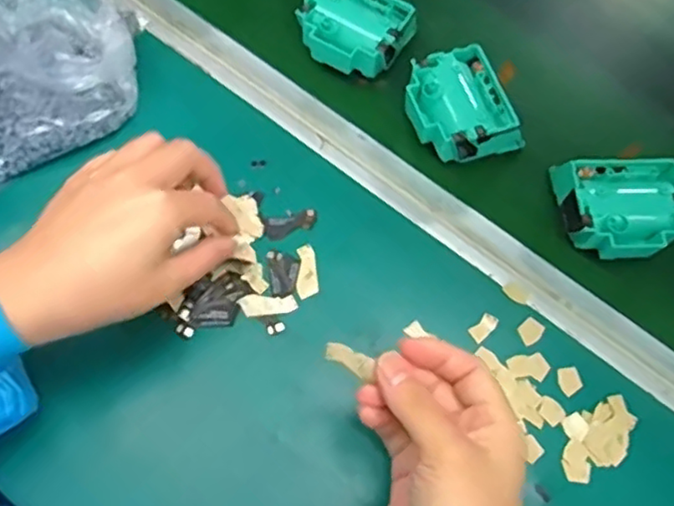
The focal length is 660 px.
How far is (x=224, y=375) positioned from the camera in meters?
0.423

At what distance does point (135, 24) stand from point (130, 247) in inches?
9.71

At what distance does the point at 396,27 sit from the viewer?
49.7 centimetres

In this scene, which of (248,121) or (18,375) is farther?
(248,121)

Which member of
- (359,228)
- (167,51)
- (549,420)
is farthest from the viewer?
(167,51)

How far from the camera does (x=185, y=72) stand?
1.681 feet

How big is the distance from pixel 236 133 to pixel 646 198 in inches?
11.40

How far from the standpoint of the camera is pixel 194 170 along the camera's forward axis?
404 mm

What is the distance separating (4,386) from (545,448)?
0.320 metres

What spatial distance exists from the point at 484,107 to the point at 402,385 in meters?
0.234

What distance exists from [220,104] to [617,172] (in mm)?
288

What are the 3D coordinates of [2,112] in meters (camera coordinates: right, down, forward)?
(-0.236, -0.099, 0.468)

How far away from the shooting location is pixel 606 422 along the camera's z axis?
0.415m

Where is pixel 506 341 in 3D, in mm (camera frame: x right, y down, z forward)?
(112, 59, 435)

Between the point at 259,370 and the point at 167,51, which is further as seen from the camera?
the point at 167,51

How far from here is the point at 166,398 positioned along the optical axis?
41.8 cm

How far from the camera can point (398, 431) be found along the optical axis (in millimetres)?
363

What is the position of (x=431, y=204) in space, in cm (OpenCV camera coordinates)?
(6.8, -3.4, 47.5)

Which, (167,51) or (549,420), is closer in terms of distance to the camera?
(549,420)

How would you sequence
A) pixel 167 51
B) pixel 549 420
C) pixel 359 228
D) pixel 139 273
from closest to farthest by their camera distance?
pixel 139 273, pixel 549 420, pixel 359 228, pixel 167 51

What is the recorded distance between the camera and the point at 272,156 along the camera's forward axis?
48.3 centimetres

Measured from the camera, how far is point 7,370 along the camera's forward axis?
1.185ft

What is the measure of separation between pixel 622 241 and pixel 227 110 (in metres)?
0.294
